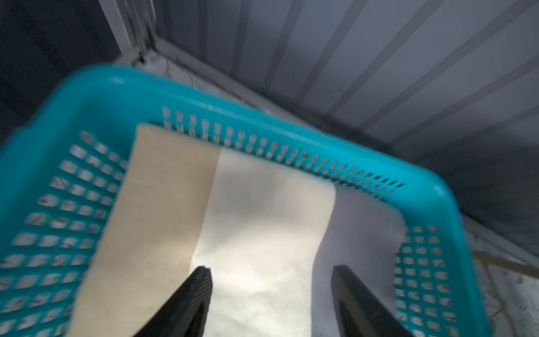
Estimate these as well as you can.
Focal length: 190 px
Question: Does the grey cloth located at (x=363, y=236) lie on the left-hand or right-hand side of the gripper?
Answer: Easy: right.

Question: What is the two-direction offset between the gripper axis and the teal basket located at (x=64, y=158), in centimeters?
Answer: It's 12.9 centimeters left and 3.9 centimeters up in the gripper's frame.

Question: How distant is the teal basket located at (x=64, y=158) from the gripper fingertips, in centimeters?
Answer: Around 14.2 centimeters, I'd say.

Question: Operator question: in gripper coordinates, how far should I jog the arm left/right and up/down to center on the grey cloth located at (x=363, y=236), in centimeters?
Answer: To line the gripper up with the grey cloth located at (x=363, y=236) in its own frame, it should move 9.1 centimeters right and 4.9 centimeters down.

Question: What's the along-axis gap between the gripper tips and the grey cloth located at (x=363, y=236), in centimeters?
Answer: Approx. 7.0 centimeters.

